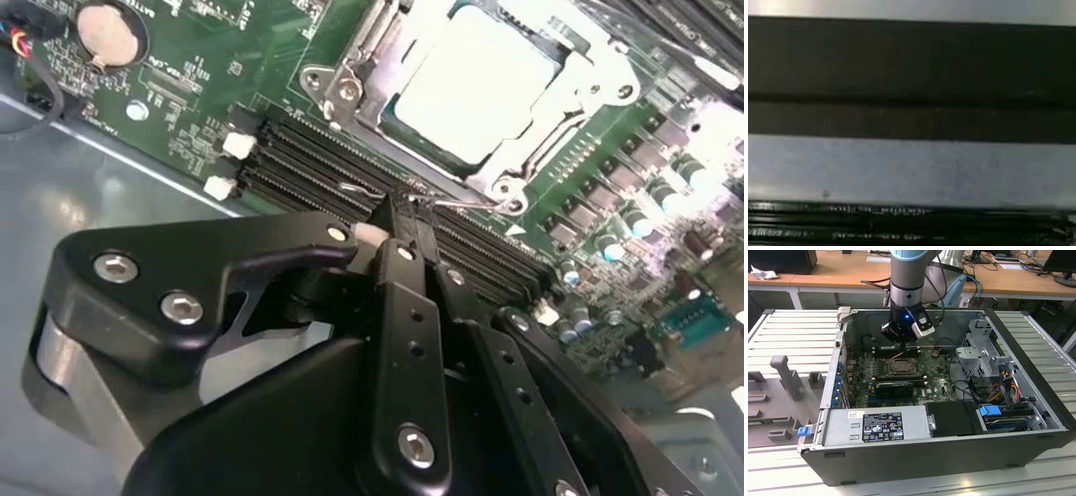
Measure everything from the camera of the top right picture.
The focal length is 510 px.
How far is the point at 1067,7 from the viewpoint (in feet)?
0.746

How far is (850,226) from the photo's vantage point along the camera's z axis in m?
0.191

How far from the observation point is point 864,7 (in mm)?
226

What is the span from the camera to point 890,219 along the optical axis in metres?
0.189

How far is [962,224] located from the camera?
0.196 metres

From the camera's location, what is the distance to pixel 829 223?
0.621 ft

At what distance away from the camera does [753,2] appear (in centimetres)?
22.5

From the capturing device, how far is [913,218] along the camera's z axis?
18.8cm

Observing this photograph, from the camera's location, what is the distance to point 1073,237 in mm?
189
